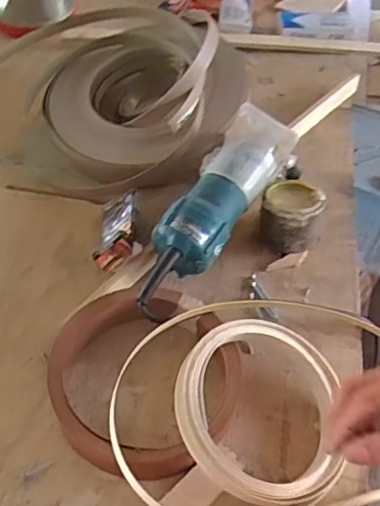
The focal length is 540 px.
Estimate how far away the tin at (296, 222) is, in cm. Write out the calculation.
Edges: (285, 179), (285, 255)
Real span ≈ 9.4 cm
Span in the image = 255 - 179 = 76 px
Distance from the camera = focal length × real span / span in the image = 540 × 9.4 / 76 = 66.8 cm
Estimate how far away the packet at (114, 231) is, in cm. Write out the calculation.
Edges: (128, 193), (107, 271)
Real span ≈ 10.0 cm
Span in the image = √((128 - 107)² + (271 - 193)²) = 81 px
Distance from the camera = focal length × real span / span in the image = 540 × 10.0 / 81 = 66.7 cm
